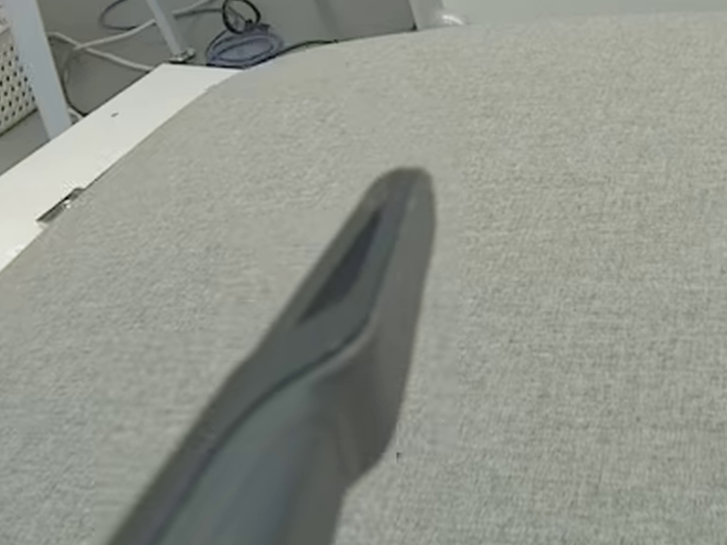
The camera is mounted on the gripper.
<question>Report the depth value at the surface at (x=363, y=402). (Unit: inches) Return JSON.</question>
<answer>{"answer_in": 3.3}</answer>
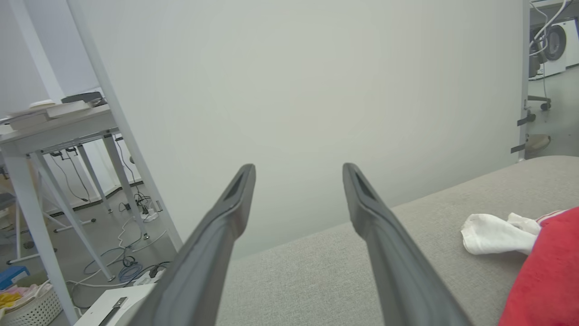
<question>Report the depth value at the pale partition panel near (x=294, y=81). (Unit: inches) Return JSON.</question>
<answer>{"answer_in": 22.8}</answer>
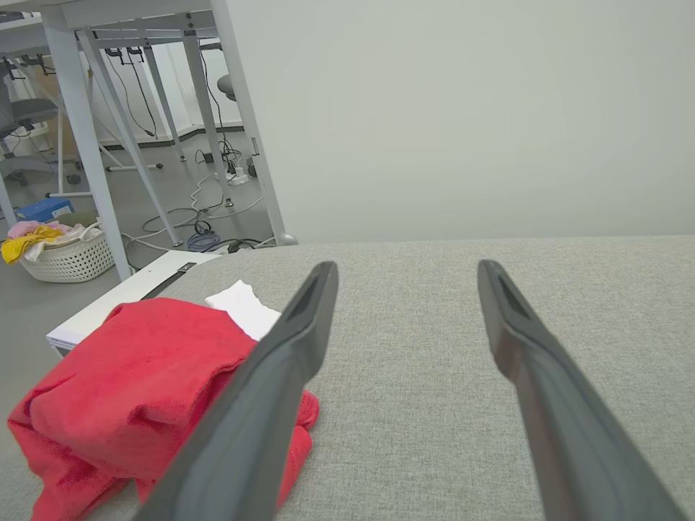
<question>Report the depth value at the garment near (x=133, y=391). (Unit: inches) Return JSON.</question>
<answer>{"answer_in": 7.5}</answer>
